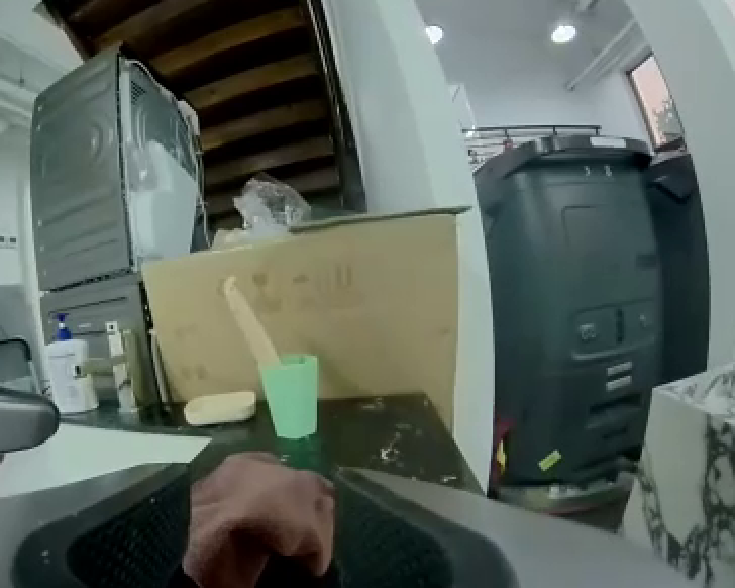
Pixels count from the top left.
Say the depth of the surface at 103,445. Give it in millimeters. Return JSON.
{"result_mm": 318}
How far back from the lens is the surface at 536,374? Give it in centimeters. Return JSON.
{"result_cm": 82.9}
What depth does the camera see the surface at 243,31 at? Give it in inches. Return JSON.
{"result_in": 51.6}
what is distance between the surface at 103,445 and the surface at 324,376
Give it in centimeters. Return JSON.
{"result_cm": 37.4}
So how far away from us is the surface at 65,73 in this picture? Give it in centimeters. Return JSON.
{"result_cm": 109.8}
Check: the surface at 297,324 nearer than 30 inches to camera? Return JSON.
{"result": true}
